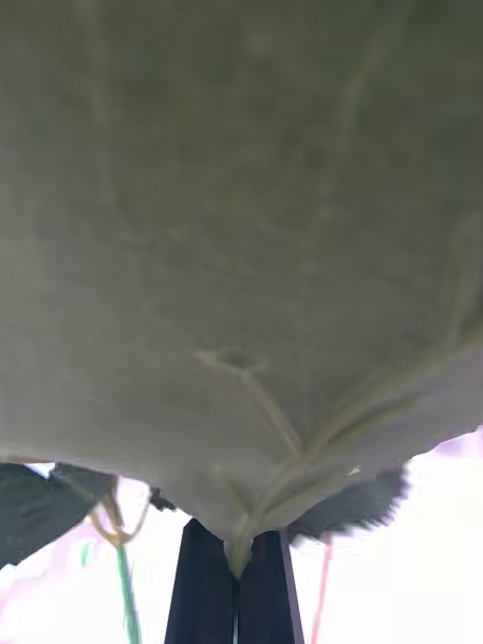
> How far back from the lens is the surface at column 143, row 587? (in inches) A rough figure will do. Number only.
10
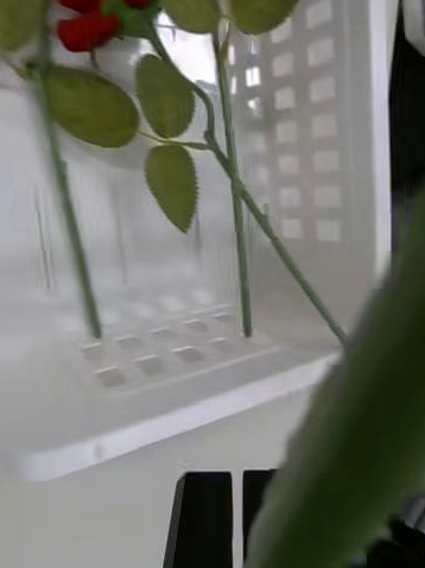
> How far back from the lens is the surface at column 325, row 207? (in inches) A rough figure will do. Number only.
13
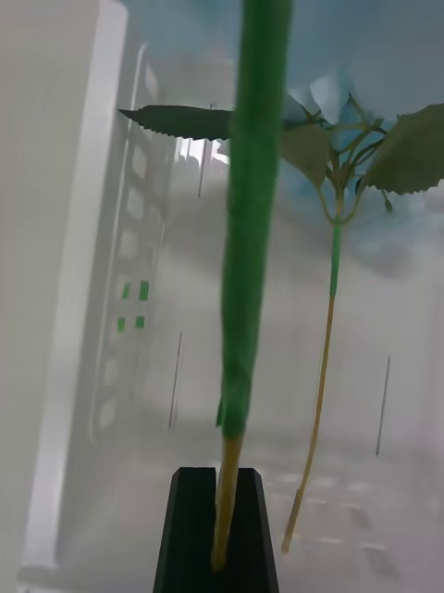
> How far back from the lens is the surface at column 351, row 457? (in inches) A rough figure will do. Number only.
11
